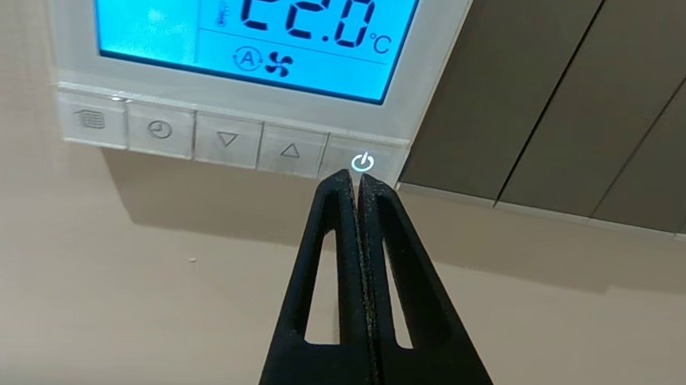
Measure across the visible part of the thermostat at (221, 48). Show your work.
Real size ≈ 8.5 cm
Opposite edges: (53, 48), (451, 48)
Size in pixels = 451 - 53 = 398 px
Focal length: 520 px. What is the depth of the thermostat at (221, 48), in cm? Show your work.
Distance from the camera = focal length · real size / size in pixels = 520 · 8.5 / 398 = 11.1 cm
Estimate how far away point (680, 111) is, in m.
0.124
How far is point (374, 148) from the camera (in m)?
0.128
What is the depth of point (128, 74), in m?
0.114
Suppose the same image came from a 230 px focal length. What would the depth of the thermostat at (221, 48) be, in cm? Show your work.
Distance from the camera = focal length · real size / size in pixels = 230 · 8.5 / 398 = 4.9 cm
